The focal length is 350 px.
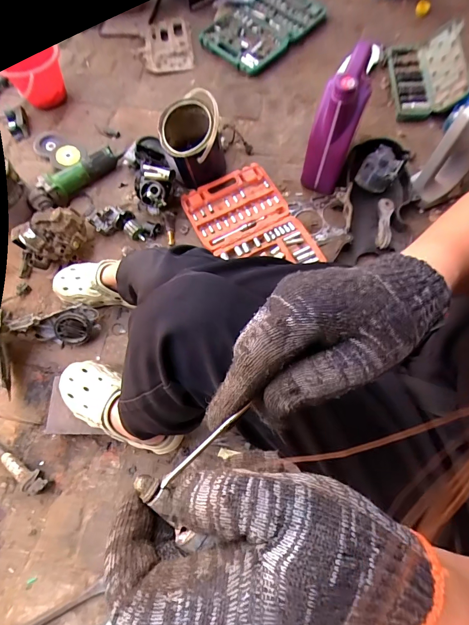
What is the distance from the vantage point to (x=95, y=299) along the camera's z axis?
2.624 feet

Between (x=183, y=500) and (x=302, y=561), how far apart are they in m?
0.055

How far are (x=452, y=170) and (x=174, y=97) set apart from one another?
31.63 inches

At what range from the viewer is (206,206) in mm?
893

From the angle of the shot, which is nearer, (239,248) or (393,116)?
(239,248)

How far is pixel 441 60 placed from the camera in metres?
1.023

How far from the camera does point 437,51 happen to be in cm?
103.4

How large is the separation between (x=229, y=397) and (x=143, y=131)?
0.988 metres

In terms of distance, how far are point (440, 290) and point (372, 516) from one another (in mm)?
132

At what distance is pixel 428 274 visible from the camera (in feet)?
0.684

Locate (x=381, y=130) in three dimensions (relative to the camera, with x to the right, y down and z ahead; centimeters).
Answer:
(45.4, -56.2, 106.5)

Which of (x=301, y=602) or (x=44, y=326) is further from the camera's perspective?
(x=44, y=326)

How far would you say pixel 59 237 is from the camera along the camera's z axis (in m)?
0.800

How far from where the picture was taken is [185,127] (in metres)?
0.891

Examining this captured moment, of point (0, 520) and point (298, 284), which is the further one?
point (0, 520)

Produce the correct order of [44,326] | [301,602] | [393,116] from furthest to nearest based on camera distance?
[393,116] > [44,326] > [301,602]

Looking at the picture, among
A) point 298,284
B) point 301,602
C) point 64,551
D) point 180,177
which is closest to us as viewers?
point 301,602

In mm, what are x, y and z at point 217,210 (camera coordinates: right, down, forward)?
(-45, -263, 891)

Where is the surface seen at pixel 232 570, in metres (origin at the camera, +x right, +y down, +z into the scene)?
(-0.001, 0.100, 0.134)

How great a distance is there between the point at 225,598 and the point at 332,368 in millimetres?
111

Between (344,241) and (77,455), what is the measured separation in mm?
773

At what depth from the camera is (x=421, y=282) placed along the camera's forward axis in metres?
0.204

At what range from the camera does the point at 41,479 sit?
2.286ft
